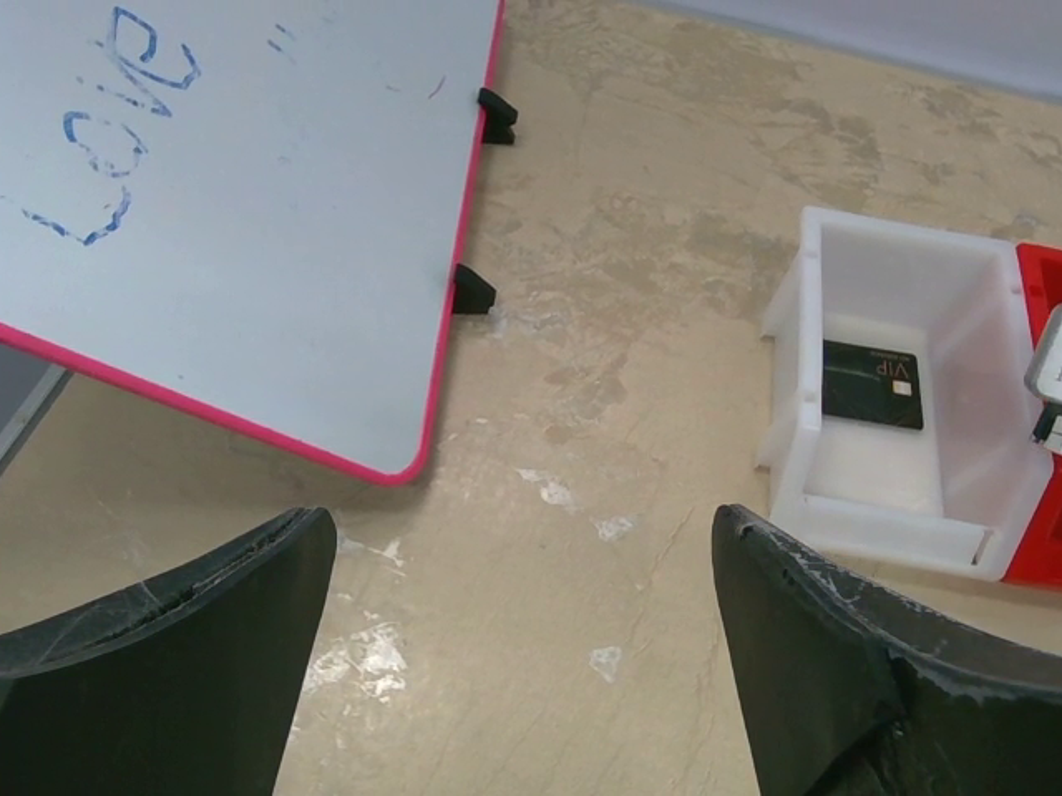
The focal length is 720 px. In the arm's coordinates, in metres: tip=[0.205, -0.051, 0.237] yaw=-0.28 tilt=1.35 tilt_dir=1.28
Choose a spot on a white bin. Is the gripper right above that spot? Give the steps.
White bin: pixel (905, 266)
Spot straight below the gripper: (510, 689)
Gap right in the picture ≈ 0.220 m
Gap up in the picture ≈ 0.224 m
Picture right, in the arm's axes = (cos(yaw), sin(yaw)) = (cos(-0.28), sin(-0.28)) = (0.961, -0.276)
Picture up, in the arm's axes = (-sin(yaw), cos(yaw)) = (0.276, 0.961)
Move = gap right × picture right + gap up × picture up = 0.220 × (0.961, -0.276) + 0.224 × (0.276, 0.961) = (0.273, 0.155) m
New position = tip + move = (0.205, -0.051) + (0.273, 0.155) = (0.478, 0.104) m
Distance to move = √(0.273² + 0.155²) = 0.314 m
Lined up (within 0.02 m)? 0.314 ≥ 0.02, so no
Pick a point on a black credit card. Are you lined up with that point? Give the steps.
Black credit card: pixel (873, 383)
Spot straight below the gripper: (510, 689)
Gap right in the picture ≈ 0.214 m
Gap up in the picture ≈ 0.176 m
Picture right, in the arm's axes = (cos(yaw), sin(yaw)) = (cos(-0.28), sin(-0.28)) = (0.961, -0.276)
Picture up, in the arm's axes = (-sin(yaw), cos(yaw)) = (0.276, 0.961)
Move = gap right × picture right + gap up × picture up = 0.214 × (0.961, -0.276) + 0.176 × (0.276, 0.961) = (0.254, 0.110) m
New position = tip + move = (0.205, -0.051) + (0.254, 0.110) = (0.459, 0.059) m
Distance to move = √(0.254² + 0.110²) = 0.277 m
Lined up (within 0.02 m)? 0.277 ≥ 0.02, so no
